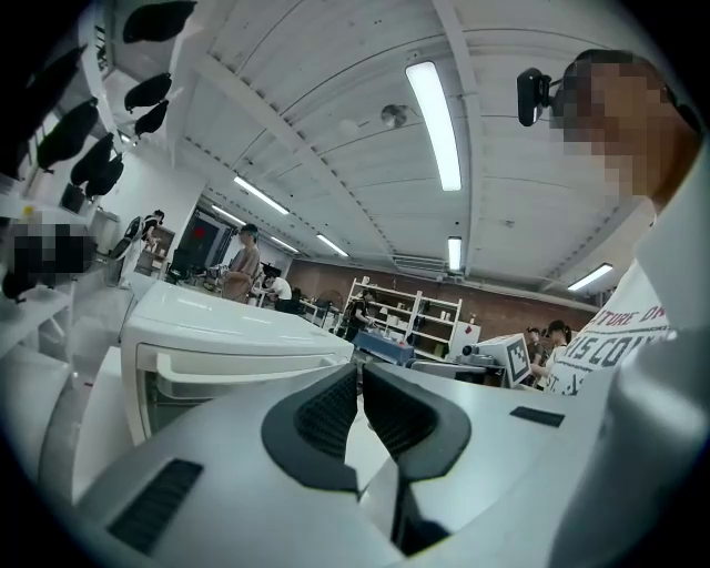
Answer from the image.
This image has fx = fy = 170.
i need the depth for the point at (x=262, y=343)
(Unit: metres)
0.22
What's the camera's distance to the point at (x=345, y=200)? (Unit: metres)
2.59
Need the farther of the point at (x=429, y=203) and the point at (x=501, y=280) from the camera.
point at (x=501, y=280)
Tell me if the point at (x=397, y=252) is farther away than the point at (x=217, y=164). (Y/N)
Y.
I'd like the distance from the camera to the point at (x=332, y=172). (Unit: metres)
2.18
